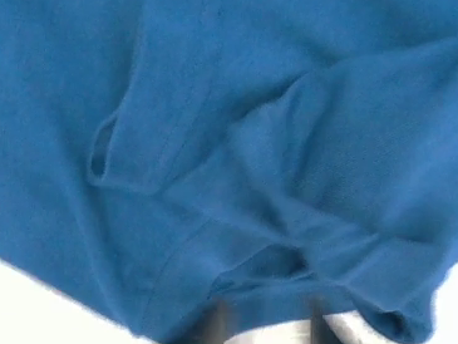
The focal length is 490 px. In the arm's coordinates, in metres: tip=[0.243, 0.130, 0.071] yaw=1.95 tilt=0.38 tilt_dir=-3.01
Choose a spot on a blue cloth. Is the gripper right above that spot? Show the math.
Blue cloth: at (165, 129)
Going straight down, the gripper lands at: (257, 231)
Offset right in the picture: about -0.029 m
Offset up in the picture: about 0.044 m
Picture right, in the arm's axes = (cos(yaw), sin(yaw)) = (cos(1.95), sin(1.95)) = (-0.370, 0.929)
Picture up, in the arm's axes = (-sin(yaw), cos(yaw)) = (-0.929, -0.370)
Move = offset right * picture right + offset up * picture up = -0.029 * (-0.370, 0.929) + 0.044 * (-0.929, -0.370) = (-0.030, -0.043) m
New position = tip + move = (0.243, 0.130) + (-0.030, -0.043) = (0.213, 0.087) m
Distance to move = sqrt((-0.030)^2 + (-0.043)^2) = 0.052 m
Lined up (within 0.02 m)? 0.052 >= 0.02, so no
